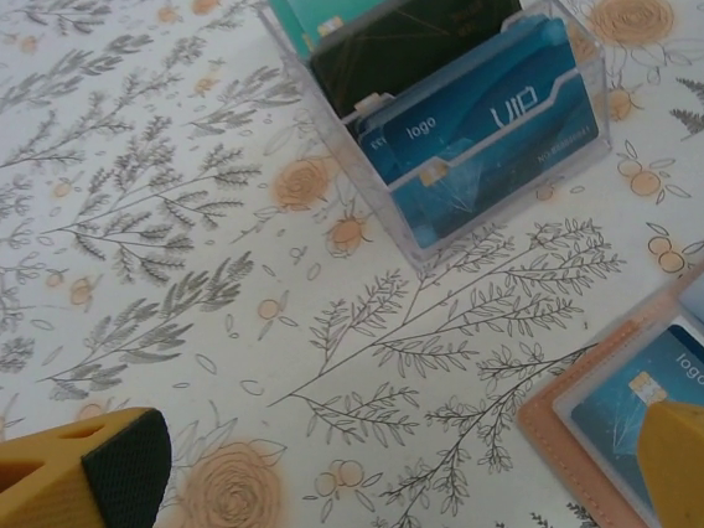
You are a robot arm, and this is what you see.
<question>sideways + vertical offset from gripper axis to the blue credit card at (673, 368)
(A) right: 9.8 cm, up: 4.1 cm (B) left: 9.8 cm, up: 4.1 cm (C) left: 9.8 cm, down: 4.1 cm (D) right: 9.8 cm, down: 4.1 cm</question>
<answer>D</answer>
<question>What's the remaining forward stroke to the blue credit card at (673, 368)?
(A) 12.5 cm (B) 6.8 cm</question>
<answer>B</answer>
